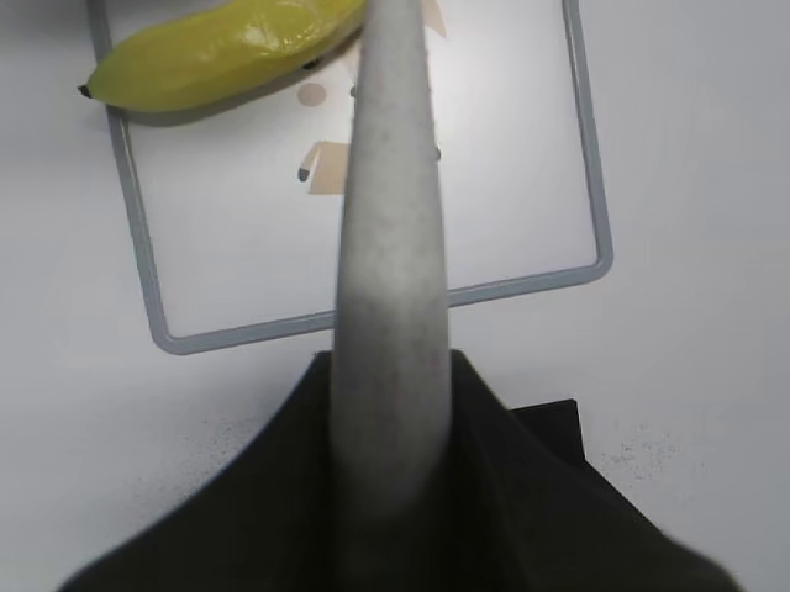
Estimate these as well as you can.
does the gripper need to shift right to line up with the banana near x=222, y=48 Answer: No.
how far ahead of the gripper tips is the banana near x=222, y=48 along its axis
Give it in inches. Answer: 6.6 inches.
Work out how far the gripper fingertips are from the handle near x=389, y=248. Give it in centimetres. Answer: 4.3 centimetres.
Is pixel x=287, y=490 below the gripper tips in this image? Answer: Yes.
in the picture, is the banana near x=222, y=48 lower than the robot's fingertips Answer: No.
